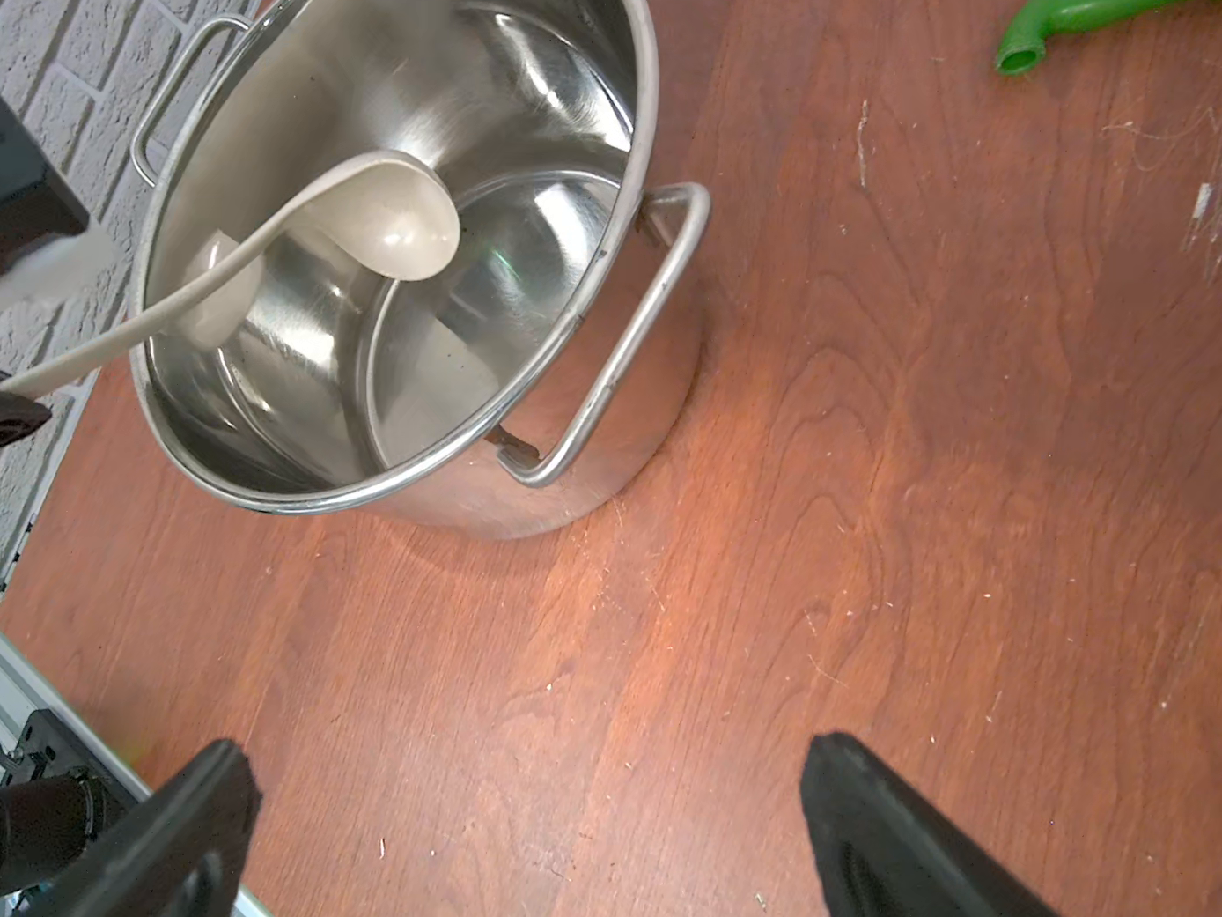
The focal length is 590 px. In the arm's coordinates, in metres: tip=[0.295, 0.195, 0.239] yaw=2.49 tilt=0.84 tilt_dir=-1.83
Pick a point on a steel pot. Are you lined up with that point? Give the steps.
Steel pot: pixel (342, 395)
Where the gripper would land if it went straight down: (715, 678)
Gap right in the picture ≈ -0.234 m
Gap up in the picture ≈ 0.164 m
Picture right, in the arm's axes = (cos(yaw), sin(yaw)) = (cos(2.49), sin(2.49)) = (-0.795, 0.606)
Picture up, in the arm's axes = (-sin(yaw), cos(yaw)) = (-0.606, -0.795)
Move = gap right × picture right + gap up × picture up = -0.234 × (-0.795, 0.606) + 0.164 × (-0.606, -0.795) = (0.087, -0.272) m
Goal = tip + move = (0.295, 0.195) + (0.087, -0.272) = (0.382, -0.077) m
Length of the move = √(0.087² + (-0.272)²) = 0.286 m
Lined up (within 0.02 m)? 0.286 ≥ 0.02, so no
